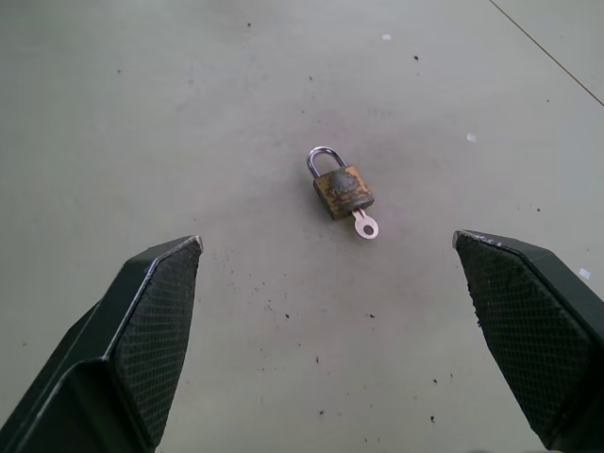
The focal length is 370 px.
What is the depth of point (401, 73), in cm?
24.6
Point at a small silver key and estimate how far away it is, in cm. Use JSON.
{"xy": [363, 224], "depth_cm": 18.8}
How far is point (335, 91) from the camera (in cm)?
23.5
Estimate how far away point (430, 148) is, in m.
0.219
